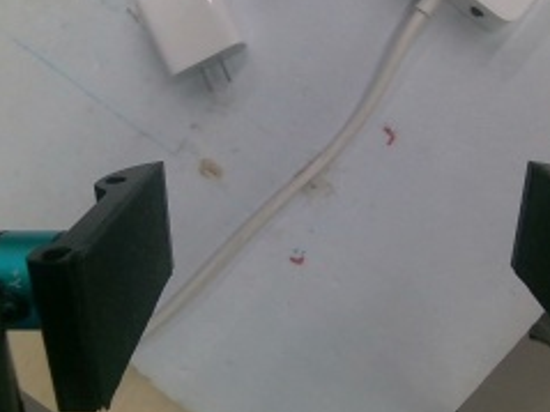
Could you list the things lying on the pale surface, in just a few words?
A white plug, a white cable, and a white device at the top edge
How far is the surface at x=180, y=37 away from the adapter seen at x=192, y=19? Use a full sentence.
A straight line from the surface at x=180, y=37 to the adapter seen at x=192, y=19 would be 1.2 cm long.
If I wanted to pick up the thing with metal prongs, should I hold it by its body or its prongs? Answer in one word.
Body
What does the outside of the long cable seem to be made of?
It looks like it has a smooth, flexible plastic or rubber coating.
